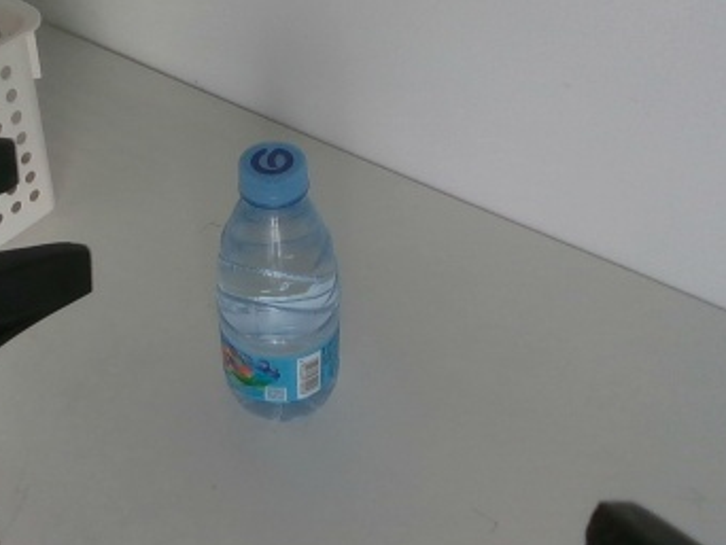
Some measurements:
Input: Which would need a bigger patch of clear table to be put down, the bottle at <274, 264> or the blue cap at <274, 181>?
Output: The bottle.
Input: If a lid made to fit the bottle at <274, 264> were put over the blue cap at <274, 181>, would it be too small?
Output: No.
